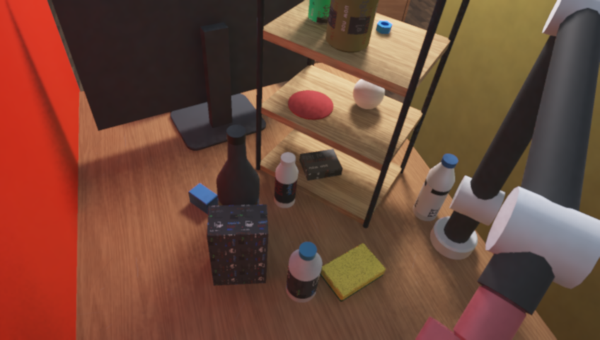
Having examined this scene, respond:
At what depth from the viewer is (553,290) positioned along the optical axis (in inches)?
44.45

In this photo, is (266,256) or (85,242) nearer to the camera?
(266,256)

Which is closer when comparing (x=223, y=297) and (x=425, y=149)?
(x=223, y=297)

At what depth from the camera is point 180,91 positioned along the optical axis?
0.983 meters

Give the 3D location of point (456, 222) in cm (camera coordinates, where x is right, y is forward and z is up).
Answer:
(31.4, 82.8, -10.6)

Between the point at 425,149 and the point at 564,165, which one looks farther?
the point at 425,149

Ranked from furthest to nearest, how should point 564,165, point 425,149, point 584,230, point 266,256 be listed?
1. point 425,149
2. point 266,256
3. point 564,165
4. point 584,230

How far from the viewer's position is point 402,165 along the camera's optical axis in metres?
1.016

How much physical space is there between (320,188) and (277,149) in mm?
162

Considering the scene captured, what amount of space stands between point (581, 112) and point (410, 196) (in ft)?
1.797

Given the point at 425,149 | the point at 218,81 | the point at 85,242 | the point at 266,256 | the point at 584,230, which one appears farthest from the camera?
the point at 425,149

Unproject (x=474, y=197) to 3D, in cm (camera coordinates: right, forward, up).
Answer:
(32.4, 76.9, -5.2)

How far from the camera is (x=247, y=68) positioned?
103.9 cm

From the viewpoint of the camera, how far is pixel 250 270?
2.491 ft

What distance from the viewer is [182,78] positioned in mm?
963

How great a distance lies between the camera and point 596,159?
94.8 centimetres

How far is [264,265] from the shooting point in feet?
2.466

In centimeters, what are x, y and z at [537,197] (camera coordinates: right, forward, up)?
(22.3, 38.9, -2.6)

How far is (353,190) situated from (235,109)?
410mm

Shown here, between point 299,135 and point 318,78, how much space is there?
0.176 metres

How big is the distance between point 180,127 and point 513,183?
3.096 feet

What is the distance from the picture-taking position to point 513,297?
37.1 centimetres

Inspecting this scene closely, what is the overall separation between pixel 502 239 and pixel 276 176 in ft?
1.801
